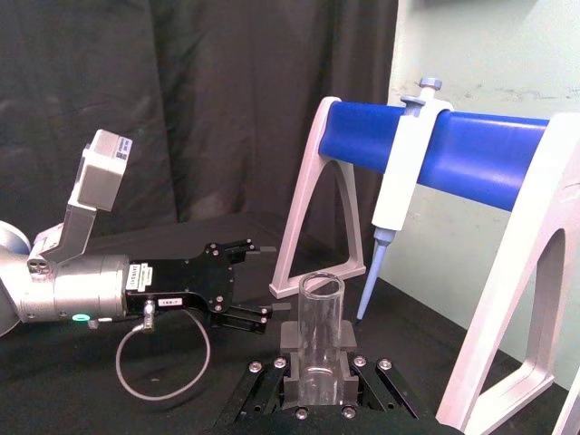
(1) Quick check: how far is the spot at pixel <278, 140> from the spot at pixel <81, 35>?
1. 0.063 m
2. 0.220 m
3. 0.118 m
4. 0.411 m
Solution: 4. 0.411 m
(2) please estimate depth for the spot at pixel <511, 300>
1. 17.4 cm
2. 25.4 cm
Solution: 2. 25.4 cm
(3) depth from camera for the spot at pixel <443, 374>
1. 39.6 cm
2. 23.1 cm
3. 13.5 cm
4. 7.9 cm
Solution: 1. 39.6 cm
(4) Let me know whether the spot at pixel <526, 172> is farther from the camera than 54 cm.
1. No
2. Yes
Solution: 1. No
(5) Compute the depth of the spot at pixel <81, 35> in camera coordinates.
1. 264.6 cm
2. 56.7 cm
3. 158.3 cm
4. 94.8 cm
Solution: 2. 56.7 cm
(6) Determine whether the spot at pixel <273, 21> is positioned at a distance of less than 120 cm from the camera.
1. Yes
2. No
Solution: 1. Yes
